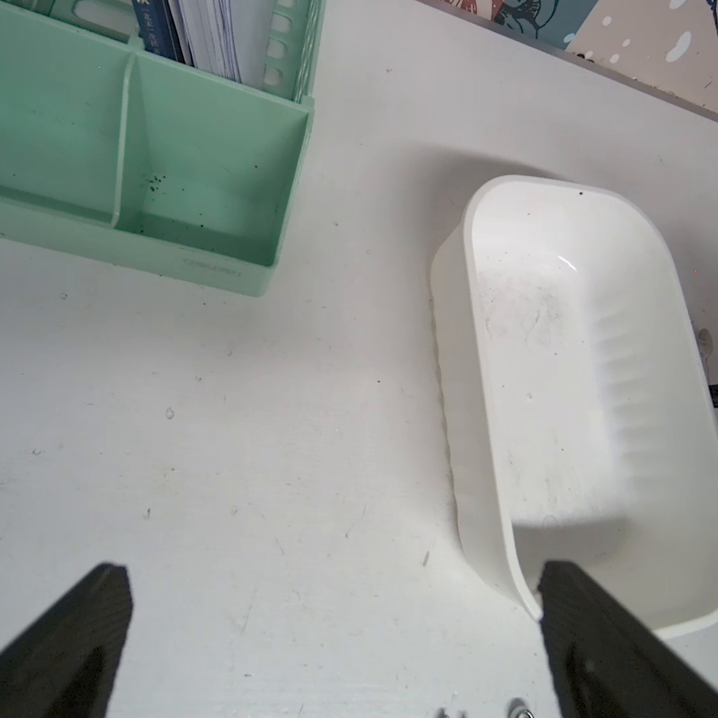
Q: right shift needed to reach the blue book? Answer yes or no.
A: No
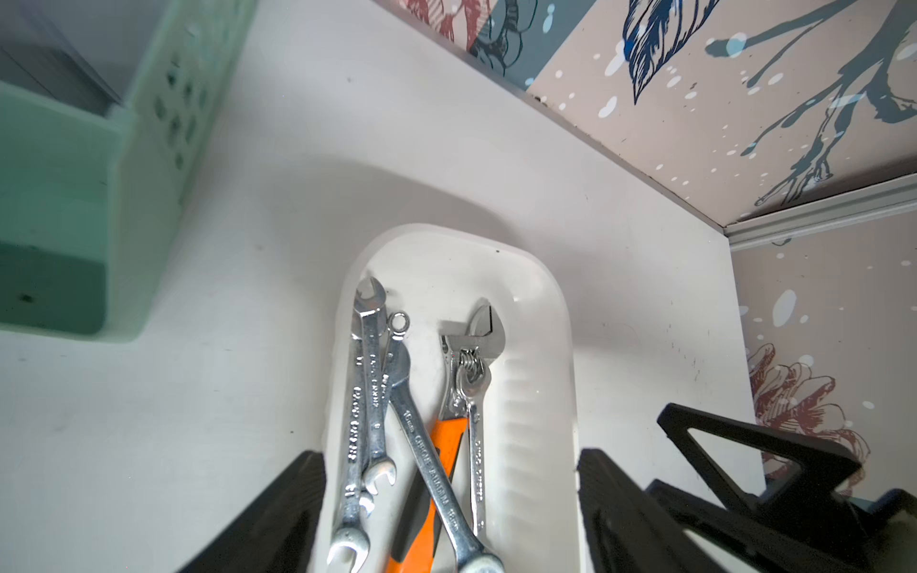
Q: right shift needed to reach the orange handle seen at (415, 540)? Answer yes or no.
A: No
